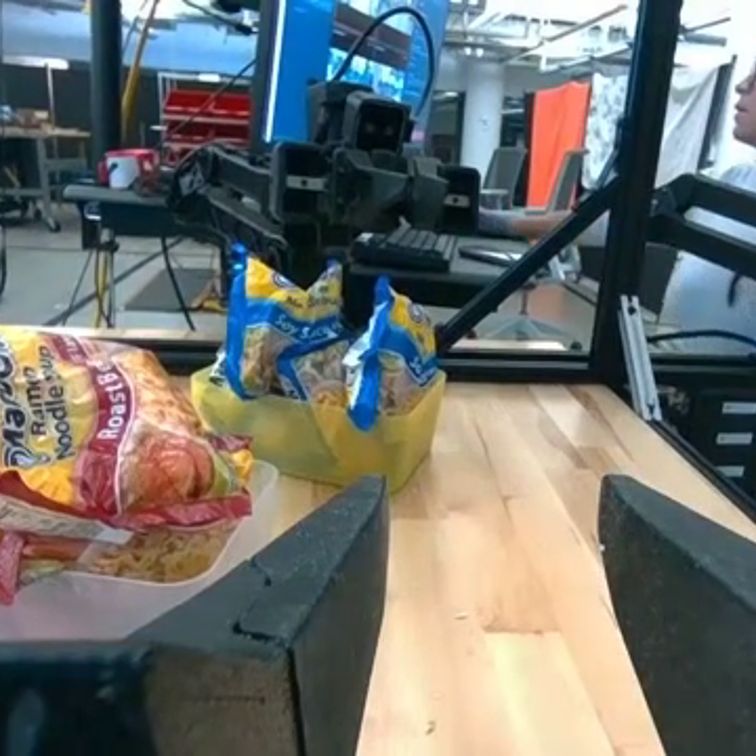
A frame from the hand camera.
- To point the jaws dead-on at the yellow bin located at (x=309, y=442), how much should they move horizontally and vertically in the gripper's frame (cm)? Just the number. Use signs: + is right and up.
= -11, -16
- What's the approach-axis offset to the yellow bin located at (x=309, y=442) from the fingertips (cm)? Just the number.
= 38
